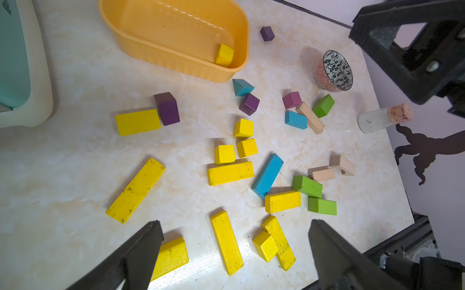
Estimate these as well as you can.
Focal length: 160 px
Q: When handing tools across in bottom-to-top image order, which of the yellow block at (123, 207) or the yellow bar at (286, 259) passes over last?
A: The yellow block.
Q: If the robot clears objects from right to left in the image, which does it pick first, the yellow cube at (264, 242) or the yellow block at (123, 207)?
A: The yellow cube.
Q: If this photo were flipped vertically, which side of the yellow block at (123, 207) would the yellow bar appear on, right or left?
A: Right.
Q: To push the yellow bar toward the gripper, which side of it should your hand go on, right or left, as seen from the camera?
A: Right.
